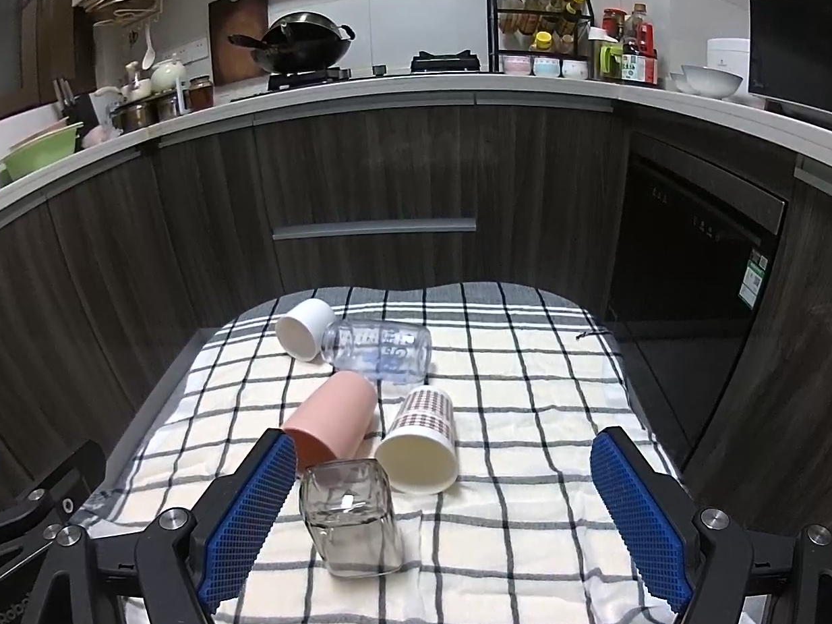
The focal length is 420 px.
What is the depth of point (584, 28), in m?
1.071
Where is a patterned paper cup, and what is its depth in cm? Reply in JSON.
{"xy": [421, 440], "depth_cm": 32.7}
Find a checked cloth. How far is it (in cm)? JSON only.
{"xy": [505, 565], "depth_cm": 28.7}
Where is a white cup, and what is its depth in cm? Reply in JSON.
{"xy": [304, 327], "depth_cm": 49.1}
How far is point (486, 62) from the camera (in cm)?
130.9
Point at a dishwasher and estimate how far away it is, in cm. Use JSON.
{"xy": [694, 262], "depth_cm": 67.2}
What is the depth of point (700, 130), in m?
0.582
